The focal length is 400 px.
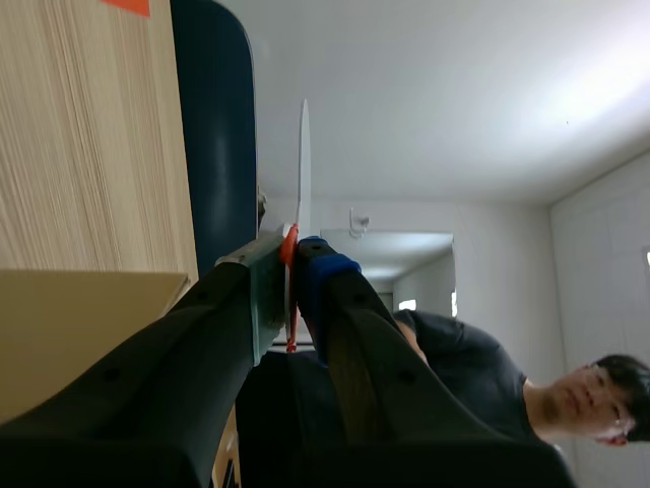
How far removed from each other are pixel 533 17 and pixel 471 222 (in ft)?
5.312

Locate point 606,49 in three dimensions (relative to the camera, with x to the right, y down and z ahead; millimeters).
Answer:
(940, -655, 1337)

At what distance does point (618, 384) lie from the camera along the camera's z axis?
825mm

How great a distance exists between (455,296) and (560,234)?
2.640 feet

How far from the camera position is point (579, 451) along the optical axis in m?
2.302

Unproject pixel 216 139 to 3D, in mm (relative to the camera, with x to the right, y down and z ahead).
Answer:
(-160, -142, 557)

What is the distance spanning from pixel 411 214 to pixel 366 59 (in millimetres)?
1443

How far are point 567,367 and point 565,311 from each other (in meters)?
0.344

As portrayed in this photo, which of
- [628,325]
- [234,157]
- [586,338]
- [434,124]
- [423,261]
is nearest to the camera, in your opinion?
[234,157]

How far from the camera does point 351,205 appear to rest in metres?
2.738

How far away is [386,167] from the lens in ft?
7.420

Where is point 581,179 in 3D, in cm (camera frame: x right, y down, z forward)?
(147.1, -36.4, 231.2)

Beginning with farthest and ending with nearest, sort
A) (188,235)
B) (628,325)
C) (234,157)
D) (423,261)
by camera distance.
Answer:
(423,261) > (628,325) > (234,157) > (188,235)

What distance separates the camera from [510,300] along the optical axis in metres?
2.578

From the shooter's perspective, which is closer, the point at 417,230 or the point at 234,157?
the point at 234,157

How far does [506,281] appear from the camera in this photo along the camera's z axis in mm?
2608

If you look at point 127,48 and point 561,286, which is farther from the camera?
point 561,286

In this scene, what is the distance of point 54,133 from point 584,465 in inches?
114.72

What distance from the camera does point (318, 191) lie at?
2.597m

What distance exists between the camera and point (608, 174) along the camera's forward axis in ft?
7.231

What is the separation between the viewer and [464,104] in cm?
166.9

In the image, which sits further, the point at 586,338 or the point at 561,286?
the point at 561,286

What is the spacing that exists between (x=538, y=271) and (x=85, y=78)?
9.259 ft
